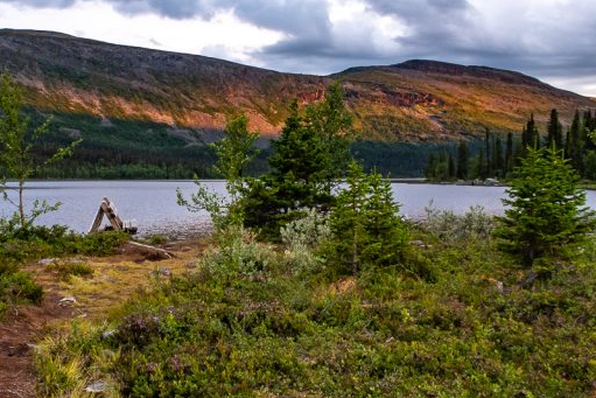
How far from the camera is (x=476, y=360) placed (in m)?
8.26

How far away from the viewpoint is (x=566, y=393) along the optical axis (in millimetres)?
7412

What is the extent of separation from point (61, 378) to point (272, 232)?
17385mm

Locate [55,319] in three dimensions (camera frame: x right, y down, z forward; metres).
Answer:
(-5.52, 2.75, 12.64)

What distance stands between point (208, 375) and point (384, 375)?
2.36m

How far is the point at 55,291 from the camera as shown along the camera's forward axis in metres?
15.5

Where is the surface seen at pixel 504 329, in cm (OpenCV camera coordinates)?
(303, 197, 950)

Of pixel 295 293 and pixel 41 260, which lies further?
pixel 41 260

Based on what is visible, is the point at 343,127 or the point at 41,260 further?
the point at 343,127

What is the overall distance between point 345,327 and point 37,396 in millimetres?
5014

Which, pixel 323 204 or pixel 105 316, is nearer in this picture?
pixel 105 316

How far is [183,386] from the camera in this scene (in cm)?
782

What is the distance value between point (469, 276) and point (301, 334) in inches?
266

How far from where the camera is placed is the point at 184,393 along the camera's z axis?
7.79 metres

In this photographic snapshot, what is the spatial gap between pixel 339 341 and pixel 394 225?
6.21 metres

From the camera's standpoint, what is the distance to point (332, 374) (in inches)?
312

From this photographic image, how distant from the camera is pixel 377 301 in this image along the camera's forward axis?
1166cm

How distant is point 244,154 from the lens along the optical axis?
928 inches

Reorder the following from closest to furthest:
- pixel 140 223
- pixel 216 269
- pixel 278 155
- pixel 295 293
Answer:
pixel 295 293
pixel 216 269
pixel 278 155
pixel 140 223

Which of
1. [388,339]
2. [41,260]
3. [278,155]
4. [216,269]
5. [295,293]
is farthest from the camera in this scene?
[278,155]

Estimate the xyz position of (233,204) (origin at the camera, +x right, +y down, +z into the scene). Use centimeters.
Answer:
(-269, 25, 2364)

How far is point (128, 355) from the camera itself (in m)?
8.97

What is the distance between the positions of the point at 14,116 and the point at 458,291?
1916 cm
